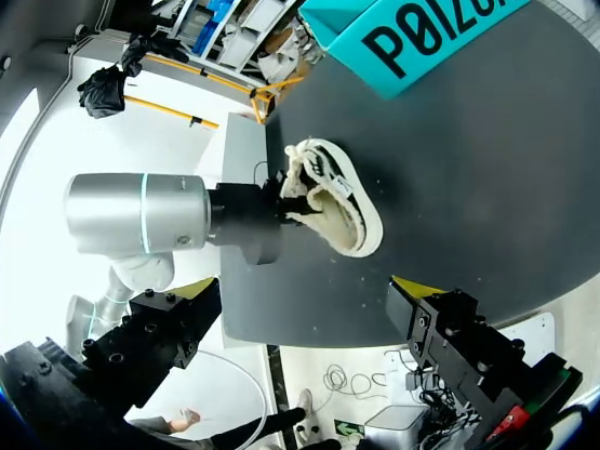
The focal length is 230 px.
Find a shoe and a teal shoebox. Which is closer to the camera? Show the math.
Shoe: at (343, 215), depth ≈ 35.6 cm
Teal shoebox: at (384, 31), depth ≈ 23.5 cm
Depths: 23.5 < 35.6
Closer: teal shoebox
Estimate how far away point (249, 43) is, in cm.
179.8
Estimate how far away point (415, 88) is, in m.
0.314
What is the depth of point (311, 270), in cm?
42.3
